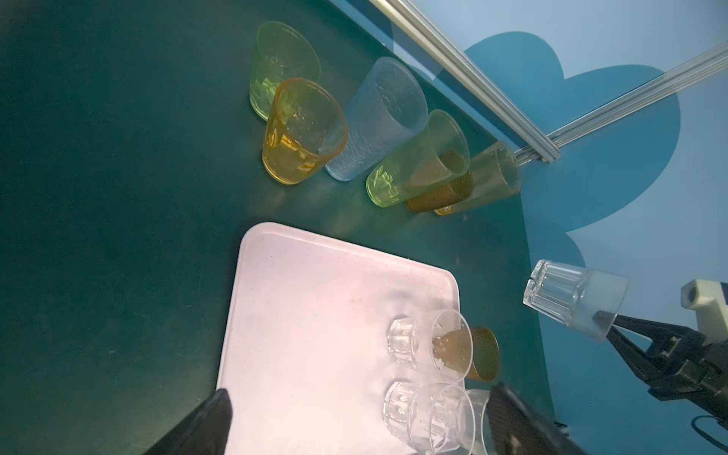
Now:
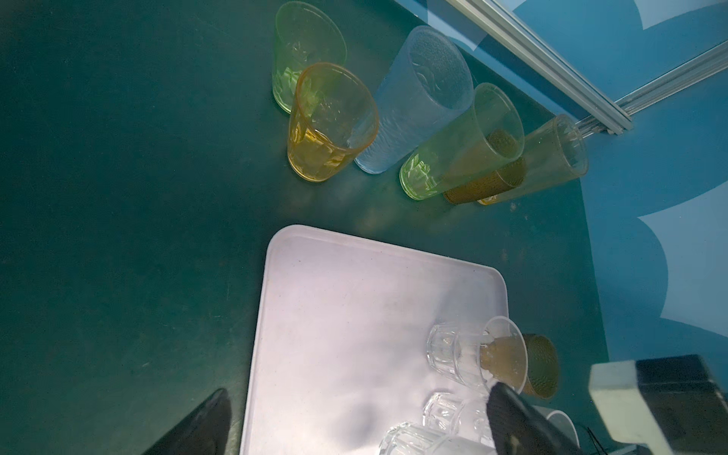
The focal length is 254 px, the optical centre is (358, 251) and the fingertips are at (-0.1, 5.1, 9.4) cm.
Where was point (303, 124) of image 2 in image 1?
[280, 131]
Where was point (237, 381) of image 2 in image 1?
[207, 369]
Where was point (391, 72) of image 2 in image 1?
[359, 92]
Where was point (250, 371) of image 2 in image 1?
[220, 360]
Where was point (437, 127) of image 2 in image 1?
[398, 143]
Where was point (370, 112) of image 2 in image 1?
[340, 125]
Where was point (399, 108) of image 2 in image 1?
[366, 124]
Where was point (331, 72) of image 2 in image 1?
[307, 88]
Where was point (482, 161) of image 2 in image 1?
[435, 175]
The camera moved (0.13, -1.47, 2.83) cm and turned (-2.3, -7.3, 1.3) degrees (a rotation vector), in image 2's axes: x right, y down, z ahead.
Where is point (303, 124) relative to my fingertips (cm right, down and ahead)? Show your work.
In image 1: (280, 131)
Lens distortion: small
Without the rotation = (280, 131) rotated by (2.3, 7.3, -1.3) degrees = (310, 124)
Shift in x = 310 - 303 = 7 px, too small to triangulate
Estimated depth: about 22.0 cm
Right of the camera: about -4.8 cm
Down from the camera: about -10.2 cm
From the fingertips = (right, down, depth) - fingertips = (-4.8, -10.2, 22.0) - (-0.1, 5.1, 9.4) = (-4.7, -15.3, 12.6) cm
Between the fingers? no
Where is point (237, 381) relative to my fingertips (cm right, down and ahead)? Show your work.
In image 1: (207, 369)
Lens distortion: small
Without the rotation = (207, 369) rotated by (2.3, 7.3, -1.3) degrees = (252, 353)
Shift in y = 353 - 381 = -28 px
Pixels from centre = 353 - 251 = 102 px
Depth = (focal length * move down - pixels from centre * move ahead) / shift = (254 * (-1.47) - 102 * 2.83) / (-28) = (-373.38 - 288.66) / (-28) = -662.04 / (-28) = 23.6 cm
Right of the camera: about -11.2 cm
Down from the camera: about 11.2 cm
From the fingertips = (right, down, depth) - fingertips = (-11.2, 11.2, 23.6) - (-0.1, 5.1, 9.4) = (-11.1, 6.1, 14.2) cm
Between the fingers? no
